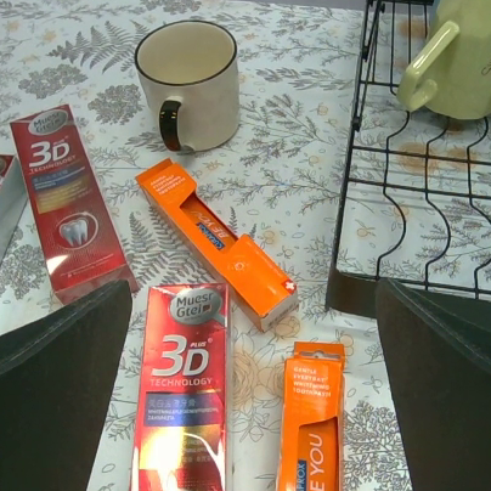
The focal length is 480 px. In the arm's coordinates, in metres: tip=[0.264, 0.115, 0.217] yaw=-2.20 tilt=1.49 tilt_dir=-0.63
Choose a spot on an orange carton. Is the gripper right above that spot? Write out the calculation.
Orange carton: at (310, 450)
Where the gripper would land: (269, 437)
Error right in the image: about 0.025 m
Error up in the image: about -0.013 m
Image right, in the arm's axes = (cos(yaw), sin(yaw)) = (cos(-2.20), sin(-2.20)) = (-0.589, -0.808)
Image up, in the arm's axes = (-sin(yaw), cos(yaw)) = (0.808, -0.589)
Move = error right * image right + error up * image up = 0.025 * (-0.589, -0.808) + (-0.013) * (0.808, -0.589) = (-0.025, -0.013) m
Goal = tip + move = (0.264, 0.115) + (-0.025, -0.013) = (0.239, 0.102) m
Length of the move = sqrt((-0.025)^2 + (-0.013)^2) = 0.028 m
Lined up (within 0.02 m)? 0.028 >= 0.02, so no
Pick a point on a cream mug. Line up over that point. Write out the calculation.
Cream mug: at (186, 60)
Where the gripper would land: (269, 437)
Error right in the image: about -0.070 m
Error up in the image: about 0.313 m
Image right, in the arm's axes = (cos(yaw), sin(yaw)) = (cos(-2.20), sin(-2.20)) = (-0.589, -0.808)
Image up, in the arm's axes = (-sin(yaw), cos(yaw)) = (0.808, -0.589)
Move = error right * image right + error up * image up = -0.070 * (-0.589, -0.808) + 0.313 * (0.808, -0.589) = (0.294, -0.128) m
Goal = tip + move = (0.264, 0.115) + (0.294, -0.128) = (0.558, -0.013) m
Length of the move = sqrt(0.294^2 + (-0.128)^2) = 0.321 m
Lined up already (within 0.02 m)? 0.321 >= 0.02, so no
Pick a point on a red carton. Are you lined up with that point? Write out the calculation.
Red carton: at (78, 236)
Where the gripper would land: (269, 437)
Error right in the image: about -0.142 m
Error up in the image: about 0.136 m
Image right, in the arm's axes = (cos(yaw), sin(yaw)) = (cos(-2.20), sin(-2.20)) = (-0.589, -0.808)
Image up, in the arm's axes = (-sin(yaw), cos(yaw)) = (0.808, -0.589)
Move = error right * image right + error up * image up = -0.142 * (-0.589, -0.808) + 0.136 * (0.808, -0.589) = (0.194, 0.035) m
Goal = tip + move = (0.264, 0.115) + (0.194, 0.035) = (0.458, 0.150) m
Length of the move = sqrt(0.194^2 + 0.035^2) = 0.197 m
Lined up (within 0.02 m)? 0.197 >= 0.02, so no
